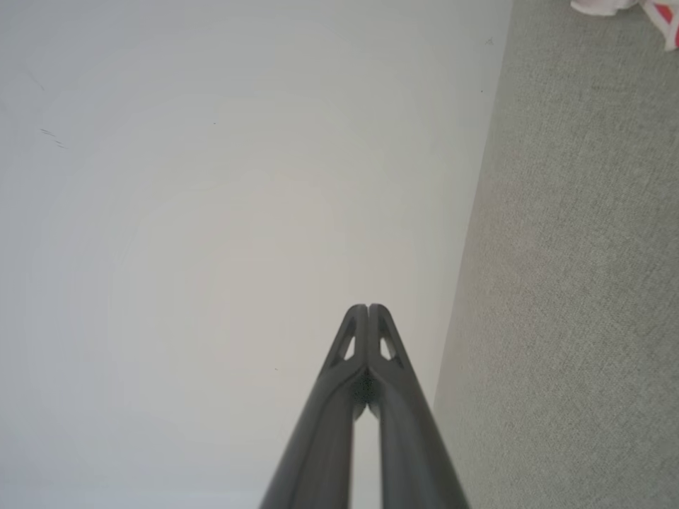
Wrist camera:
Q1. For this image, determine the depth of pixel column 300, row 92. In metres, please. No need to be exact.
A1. 0.53 m

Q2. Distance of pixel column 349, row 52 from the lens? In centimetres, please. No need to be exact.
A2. 50 cm

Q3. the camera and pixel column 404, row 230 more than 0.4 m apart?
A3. yes

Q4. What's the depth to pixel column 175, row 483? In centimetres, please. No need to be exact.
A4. 91 cm

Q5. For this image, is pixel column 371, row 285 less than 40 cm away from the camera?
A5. no

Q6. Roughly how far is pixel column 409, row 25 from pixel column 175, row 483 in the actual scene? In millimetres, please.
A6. 1129 mm

